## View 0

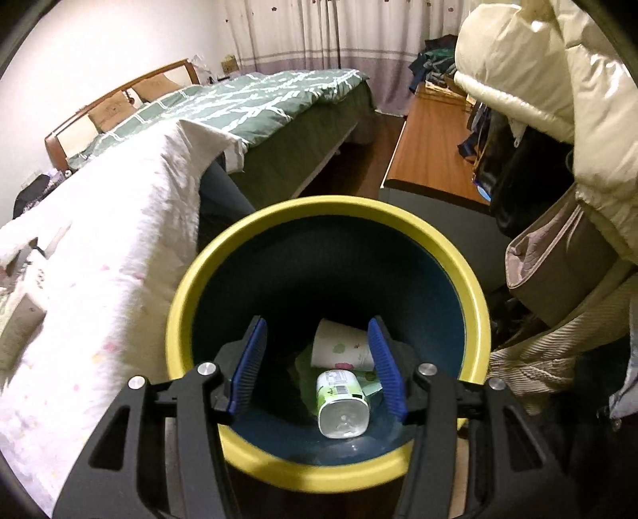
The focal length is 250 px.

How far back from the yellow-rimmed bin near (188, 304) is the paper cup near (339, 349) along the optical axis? 12.2 centimeters
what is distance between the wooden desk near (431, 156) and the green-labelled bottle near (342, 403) 57.9 centimeters
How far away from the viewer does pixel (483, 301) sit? 14.3 centimeters
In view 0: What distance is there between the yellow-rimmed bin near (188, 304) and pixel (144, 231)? 7.3 centimeters
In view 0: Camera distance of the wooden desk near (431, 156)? 52.9 centimeters
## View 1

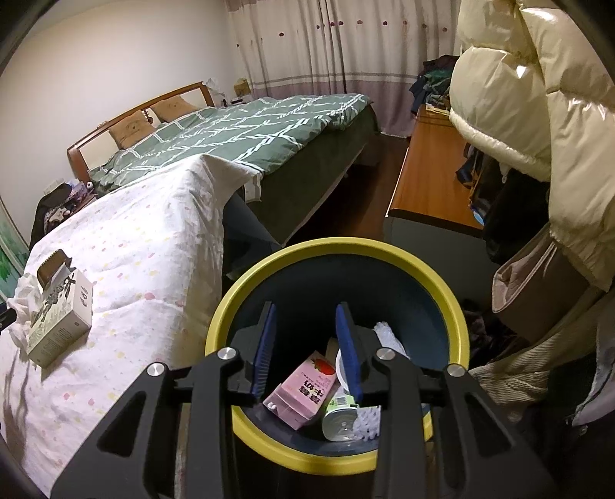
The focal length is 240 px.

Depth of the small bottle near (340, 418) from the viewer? 21.3 centimeters
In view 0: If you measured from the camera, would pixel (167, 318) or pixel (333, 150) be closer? pixel (167, 318)
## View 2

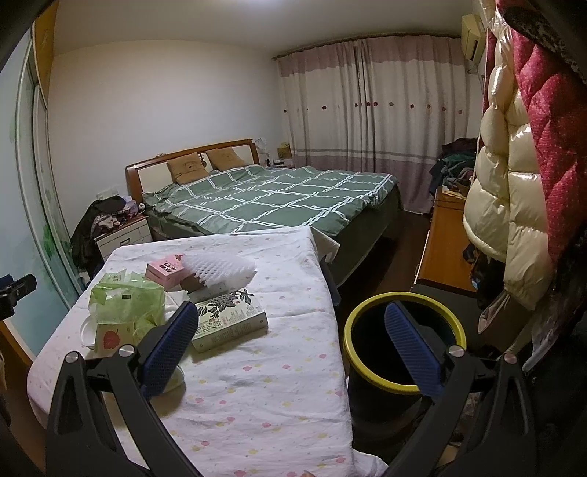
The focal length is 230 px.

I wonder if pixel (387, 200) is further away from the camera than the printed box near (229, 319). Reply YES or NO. YES
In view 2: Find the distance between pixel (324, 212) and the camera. 117.3 centimeters
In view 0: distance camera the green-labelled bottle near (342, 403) 20.3 centimeters
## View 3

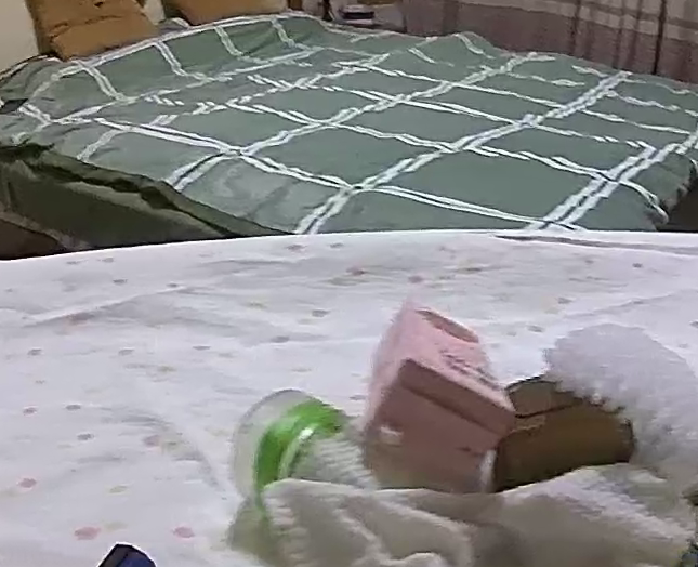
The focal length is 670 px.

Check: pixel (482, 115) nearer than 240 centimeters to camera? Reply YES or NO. YES
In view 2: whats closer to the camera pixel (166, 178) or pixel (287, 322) pixel (287, 322)
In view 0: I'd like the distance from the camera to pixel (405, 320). 24.6 centimeters
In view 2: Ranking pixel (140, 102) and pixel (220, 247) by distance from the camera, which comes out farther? pixel (140, 102)
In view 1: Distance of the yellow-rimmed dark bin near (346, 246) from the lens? 25.7 centimeters
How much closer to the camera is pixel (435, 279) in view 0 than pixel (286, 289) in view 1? 7.6 centimeters
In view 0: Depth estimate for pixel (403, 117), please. 221.1 centimeters
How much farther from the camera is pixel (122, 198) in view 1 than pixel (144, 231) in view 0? 16.6 centimeters
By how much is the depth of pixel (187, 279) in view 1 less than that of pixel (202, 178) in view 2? 212.7 centimeters
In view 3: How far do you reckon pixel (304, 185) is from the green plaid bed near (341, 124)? 37.8 centimeters
